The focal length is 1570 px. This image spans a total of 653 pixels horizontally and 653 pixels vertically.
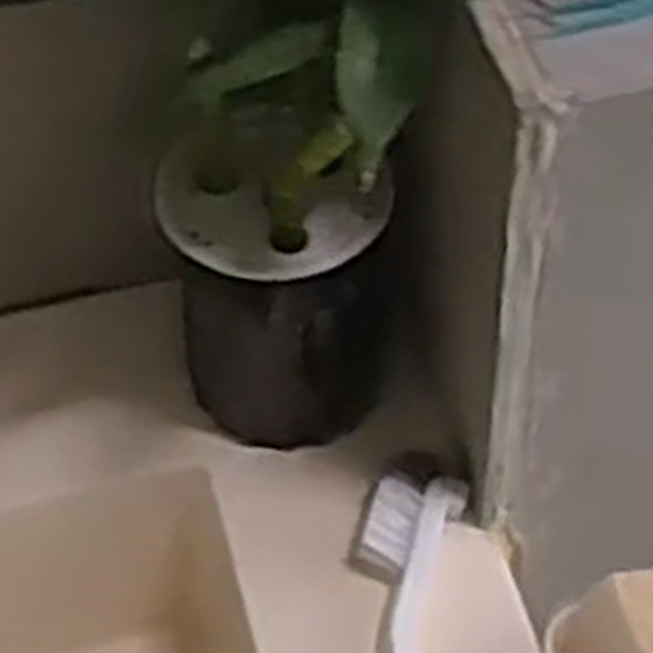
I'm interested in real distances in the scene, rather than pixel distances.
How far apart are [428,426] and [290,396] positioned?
0.239 ft

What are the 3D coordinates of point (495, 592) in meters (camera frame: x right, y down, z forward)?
(0.079, 0.124, 0.734)

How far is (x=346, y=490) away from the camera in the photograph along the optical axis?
2.592ft

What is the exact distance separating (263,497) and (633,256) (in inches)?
8.71

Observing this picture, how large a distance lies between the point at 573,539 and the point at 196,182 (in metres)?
0.256

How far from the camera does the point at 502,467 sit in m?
0.729

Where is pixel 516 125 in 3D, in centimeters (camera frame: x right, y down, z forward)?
(6.8, -7.2, 55.4)

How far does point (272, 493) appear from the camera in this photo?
790mm

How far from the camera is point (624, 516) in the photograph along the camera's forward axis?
0.760 m

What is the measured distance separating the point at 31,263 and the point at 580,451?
0.297 m

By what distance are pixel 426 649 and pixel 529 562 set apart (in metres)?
0.102

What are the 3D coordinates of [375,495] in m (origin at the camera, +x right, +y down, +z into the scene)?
(0.024, 0.081, 0.755)

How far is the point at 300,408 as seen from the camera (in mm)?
780

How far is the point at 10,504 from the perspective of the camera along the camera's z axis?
0.801 meters

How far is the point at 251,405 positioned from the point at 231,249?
0.122 m

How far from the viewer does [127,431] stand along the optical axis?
2.674 feet

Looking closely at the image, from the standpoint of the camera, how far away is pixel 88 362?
2.729 feet

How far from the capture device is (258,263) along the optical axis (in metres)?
0.688
